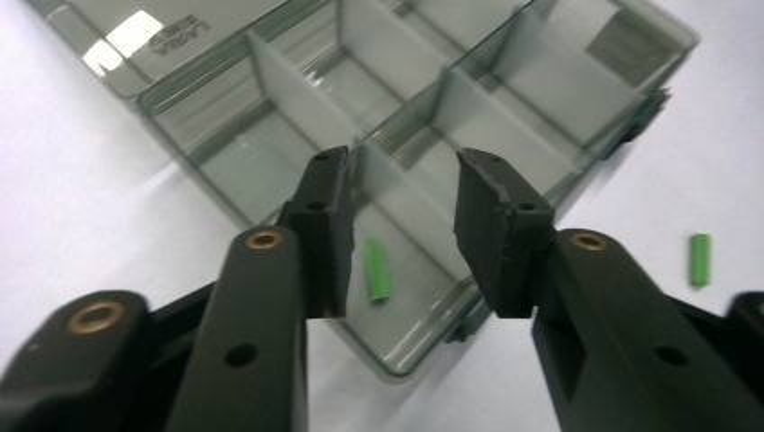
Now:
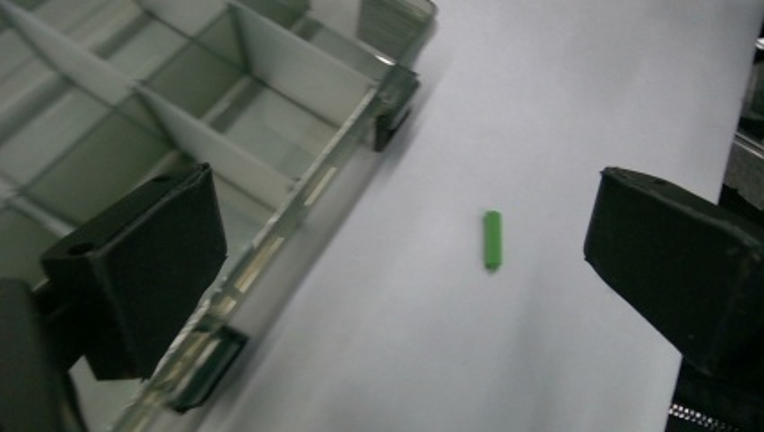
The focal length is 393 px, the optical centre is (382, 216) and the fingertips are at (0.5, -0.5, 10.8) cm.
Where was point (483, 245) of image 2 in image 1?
[689, 263]
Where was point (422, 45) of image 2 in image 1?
[676, 70]
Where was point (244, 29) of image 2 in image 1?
[514, 32]
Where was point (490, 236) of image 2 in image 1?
[697, 256]
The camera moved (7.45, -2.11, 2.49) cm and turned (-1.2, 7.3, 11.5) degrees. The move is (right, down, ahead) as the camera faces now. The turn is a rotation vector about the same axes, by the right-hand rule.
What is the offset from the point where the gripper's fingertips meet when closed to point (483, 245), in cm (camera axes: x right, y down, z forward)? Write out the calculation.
Match in image 1: (689, 263)
Lens distortion: small
With the camera's turn undone = (689, 263) rotated by (1.2, -7.3, -11.5) degrees = (617, 199)
Disparity in x = 617 − 483 = 134 px
Pixels from centre = 617 − 382 = 235 px
Depth = (focal length × move right − pixels from centre × move ahead) ÷ disparity = (393 × 7.45 − 235 × 2.49) ÷ 134 = (2927.85 − 585.15) ÷ 134 = 2342.7 ÷ 134 = 17.5 cm
Right of the camera = (x − centre x) × depth ÷ focal length = (483 − 382) × 17.5 ÷ 393 = 4.5 cm
Down from the camera = (y − centre y) × depth ÷ focal length = (245 − 216) × 17.5 ÷ 393 = 1.3 cm
From the fingertips = (right, down, depth) − fingertips = (4.5, 1.3, 17.5) − (0.5, -0.5, 10.8) = (4.0, 1.8, 6.7) cm
Is that point where the fingertips would close? no
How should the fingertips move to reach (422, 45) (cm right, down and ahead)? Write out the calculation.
Match in image 1: (676, 70)
Lens distortion: small
With the camera's turn undone = (676, 70) rotated by (1.2, -7.3, -11.5) degrees = (575, 25)
Disparity in x = 575 − 422 = 153 px
Pixels from centre = 575 − 382 = 193 px
Depth = (focal length × move right − pixels from centre × move ahead) ÷ disparity = (393 × 7.45 − 193 × 2.49) ÷ 153 = (2927.85 − 480.57) ÷ 153 = 2447.28 ÷ 153 = 16.0 cm
Right of the camera = (x − centre x) × depth ÷ focal length = (422 − 382) × 16.0 ÷ 393 = 1.6 cm
Down from the camera = (y − centre y) × depth ÷ focal length = (45 − 216) × 16.0 ÷ 393 = -7.0 cm
From the fingertips = (right, down, depth) − fingertips = (1.6, -7.0, 16.0) − (0.5, -0.5, 10.8) = (1.1, -6.5, 5.2) cm
Is that point where the fingertips would close? no
